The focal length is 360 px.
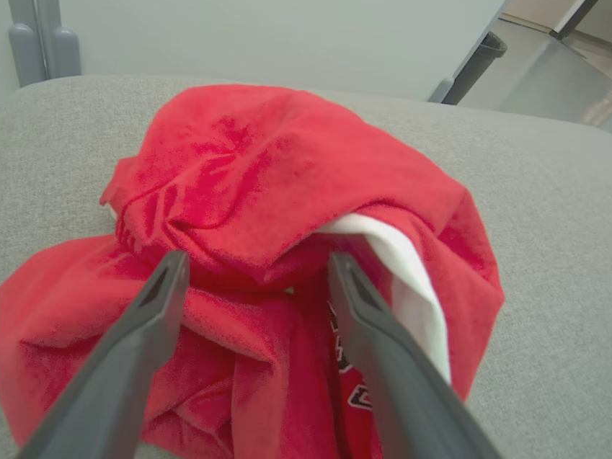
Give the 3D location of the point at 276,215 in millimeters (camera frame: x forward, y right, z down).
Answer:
(119, -10, -5)

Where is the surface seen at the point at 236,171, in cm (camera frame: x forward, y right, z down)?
(13.5, -2.7, -2.3)

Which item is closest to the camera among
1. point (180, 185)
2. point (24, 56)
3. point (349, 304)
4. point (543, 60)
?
point (349, 304)

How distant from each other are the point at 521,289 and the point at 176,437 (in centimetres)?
30.8

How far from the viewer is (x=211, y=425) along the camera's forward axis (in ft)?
0.43

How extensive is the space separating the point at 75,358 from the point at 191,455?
0.06 m

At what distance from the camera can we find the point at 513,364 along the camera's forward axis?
0.27 metres

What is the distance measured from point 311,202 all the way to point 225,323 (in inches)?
1.92

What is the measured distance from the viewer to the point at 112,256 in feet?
0.43

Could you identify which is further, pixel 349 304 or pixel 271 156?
pixel 271 156

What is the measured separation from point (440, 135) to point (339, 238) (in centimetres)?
39.6

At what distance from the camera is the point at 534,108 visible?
7.051 feet

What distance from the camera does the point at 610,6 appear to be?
3.41 m

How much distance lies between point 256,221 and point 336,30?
788mm

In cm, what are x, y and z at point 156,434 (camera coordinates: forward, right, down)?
(13.4, -6.1, 8.4)

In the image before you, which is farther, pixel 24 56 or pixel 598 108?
pixel 598 108

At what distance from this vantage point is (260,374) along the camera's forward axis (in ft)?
0.39

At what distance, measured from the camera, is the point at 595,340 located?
1.073 ft

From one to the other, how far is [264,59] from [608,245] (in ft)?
2.15

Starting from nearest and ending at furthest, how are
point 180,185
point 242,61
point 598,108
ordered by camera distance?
1. point 180,185
2. point 242,61
3. point 598,108

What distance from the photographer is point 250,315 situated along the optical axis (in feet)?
0.40

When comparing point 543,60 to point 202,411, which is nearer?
point 202,411

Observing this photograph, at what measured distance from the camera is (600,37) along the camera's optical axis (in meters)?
3.68
